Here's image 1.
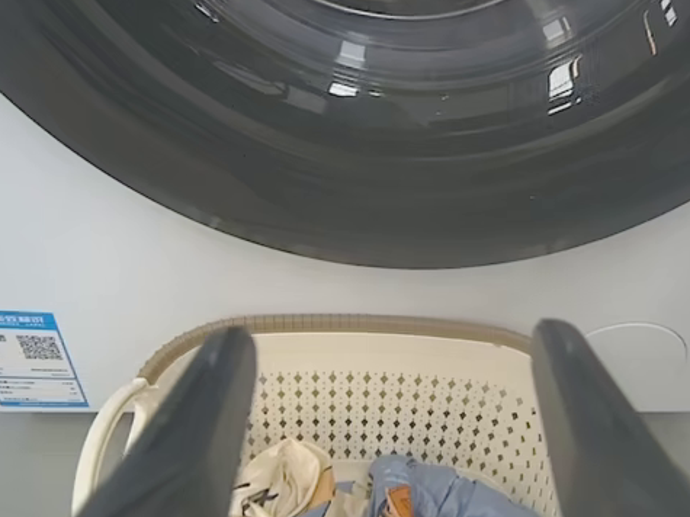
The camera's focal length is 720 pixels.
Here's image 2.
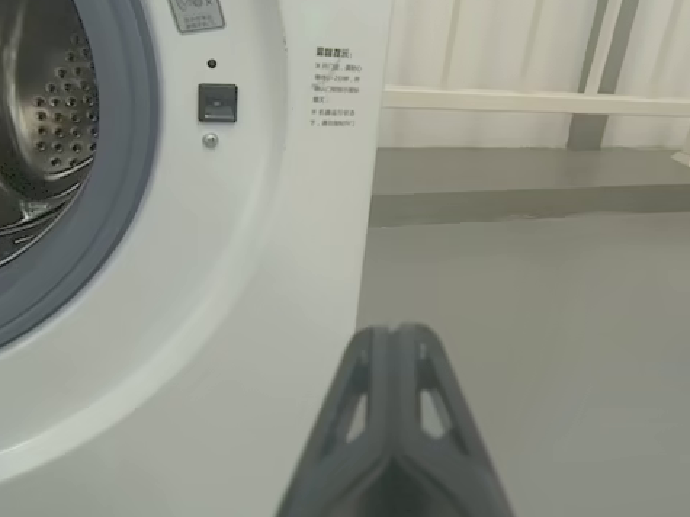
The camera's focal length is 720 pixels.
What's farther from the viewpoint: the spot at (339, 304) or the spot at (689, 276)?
The spot at (689, 276)
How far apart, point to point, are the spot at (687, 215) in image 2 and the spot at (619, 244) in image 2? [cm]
~29.5 cm
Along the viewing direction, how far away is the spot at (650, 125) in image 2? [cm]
~163.2 cm
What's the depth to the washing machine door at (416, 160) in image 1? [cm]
~36.8 cm
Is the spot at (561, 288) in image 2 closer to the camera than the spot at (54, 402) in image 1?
No
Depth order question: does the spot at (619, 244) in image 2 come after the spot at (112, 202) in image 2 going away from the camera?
Yes
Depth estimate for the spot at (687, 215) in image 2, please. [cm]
~153.1 cm
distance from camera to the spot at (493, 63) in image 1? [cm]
~38.0 cm
